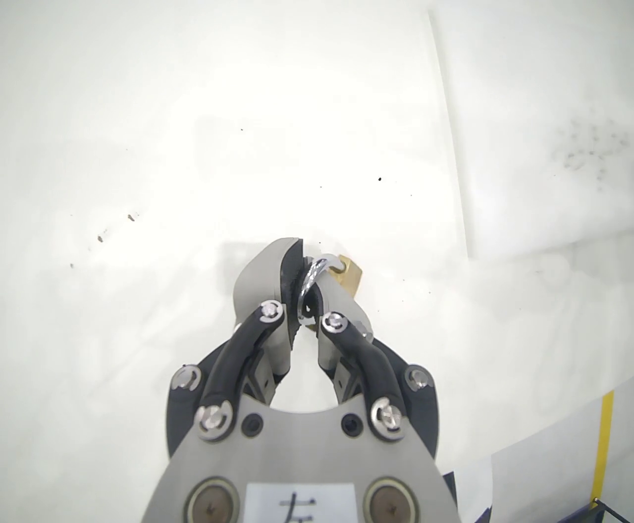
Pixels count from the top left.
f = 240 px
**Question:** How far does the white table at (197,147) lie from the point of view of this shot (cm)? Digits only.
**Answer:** 15.0

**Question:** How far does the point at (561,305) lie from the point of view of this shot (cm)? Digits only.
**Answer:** 19.8

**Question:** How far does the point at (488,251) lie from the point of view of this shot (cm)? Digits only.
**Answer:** 18.3

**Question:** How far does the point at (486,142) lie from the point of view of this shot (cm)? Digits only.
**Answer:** 17.5

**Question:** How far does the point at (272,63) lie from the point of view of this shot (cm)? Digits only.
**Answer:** 15.2

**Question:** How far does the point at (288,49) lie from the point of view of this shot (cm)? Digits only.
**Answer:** 15.3

